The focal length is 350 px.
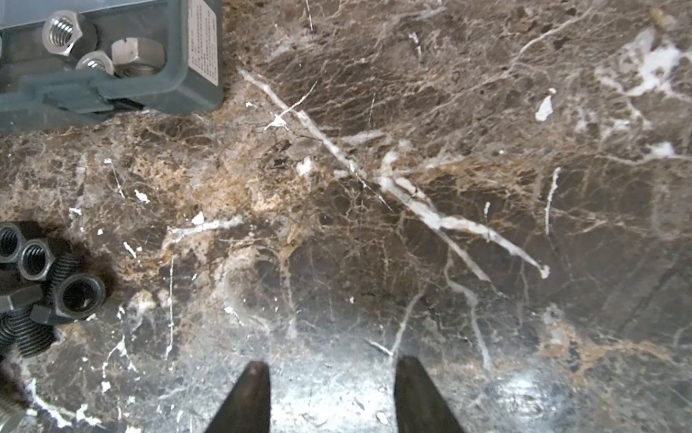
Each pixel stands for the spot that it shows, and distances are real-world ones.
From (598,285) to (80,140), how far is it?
0.268 metres

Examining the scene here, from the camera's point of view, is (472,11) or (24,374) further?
(24,374)

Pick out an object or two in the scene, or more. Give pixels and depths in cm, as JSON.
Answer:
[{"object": "counter", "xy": [484, 136], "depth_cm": 16.2}]

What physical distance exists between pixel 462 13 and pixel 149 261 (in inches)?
7.74

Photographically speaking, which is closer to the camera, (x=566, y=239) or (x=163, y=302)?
(x=566, y=239)

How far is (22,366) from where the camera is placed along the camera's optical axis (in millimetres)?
198

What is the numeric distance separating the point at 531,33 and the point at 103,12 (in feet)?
0.748

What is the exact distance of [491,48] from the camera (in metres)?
0.161

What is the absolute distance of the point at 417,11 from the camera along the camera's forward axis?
166 millimetres

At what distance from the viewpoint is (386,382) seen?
0.170 metres

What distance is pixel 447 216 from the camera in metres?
0.165

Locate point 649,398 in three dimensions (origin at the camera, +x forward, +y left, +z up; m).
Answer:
(0.154, -0.121, -0.067)

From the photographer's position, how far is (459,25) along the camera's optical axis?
0.535 ft

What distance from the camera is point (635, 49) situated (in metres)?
0.153

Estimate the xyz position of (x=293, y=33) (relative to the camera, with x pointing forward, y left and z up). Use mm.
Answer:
(175, 27, 89)

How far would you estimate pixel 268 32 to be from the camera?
0.177 meters

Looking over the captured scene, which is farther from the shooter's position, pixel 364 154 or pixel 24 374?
pixel 24 374

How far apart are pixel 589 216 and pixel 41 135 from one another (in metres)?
0.288
